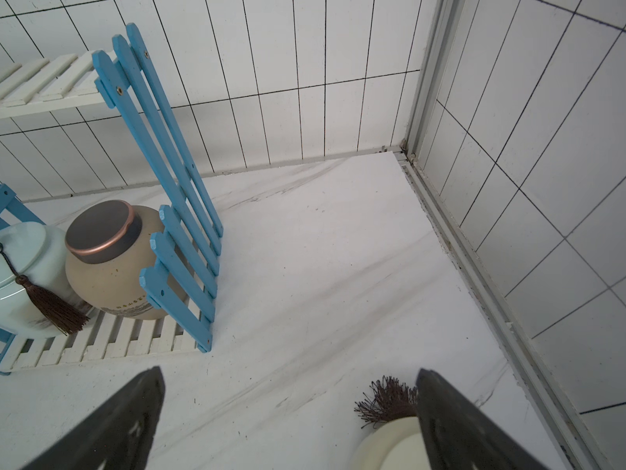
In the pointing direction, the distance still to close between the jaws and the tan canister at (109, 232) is 183 millimetres.
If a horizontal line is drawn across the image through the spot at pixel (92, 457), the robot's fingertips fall above it.
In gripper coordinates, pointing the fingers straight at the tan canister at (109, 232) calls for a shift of 189 millimetres left and 32 millimetres down.
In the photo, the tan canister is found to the left of the gripper.
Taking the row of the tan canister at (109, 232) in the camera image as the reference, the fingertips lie below it.
